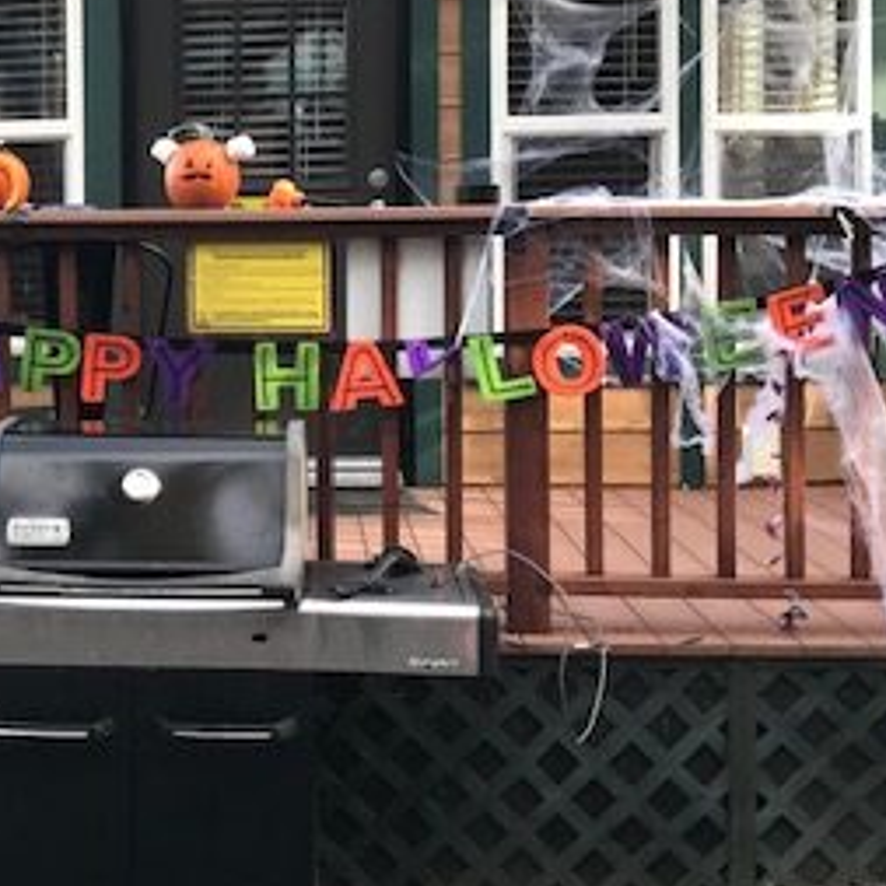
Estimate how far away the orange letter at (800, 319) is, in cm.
409.4
